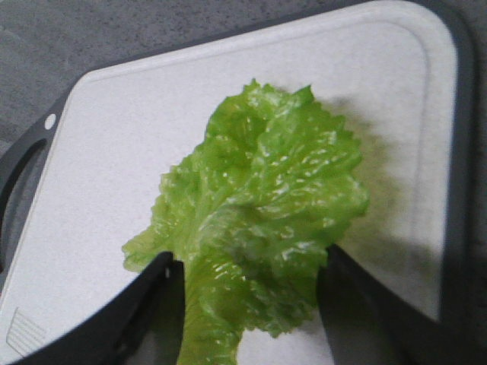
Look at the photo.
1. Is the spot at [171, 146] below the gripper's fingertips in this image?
No.
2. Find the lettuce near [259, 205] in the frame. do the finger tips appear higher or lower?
Lower.
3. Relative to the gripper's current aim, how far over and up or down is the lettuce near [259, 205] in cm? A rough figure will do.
0 cm right / 1 cm up.
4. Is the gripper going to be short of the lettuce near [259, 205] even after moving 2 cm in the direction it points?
Yes.
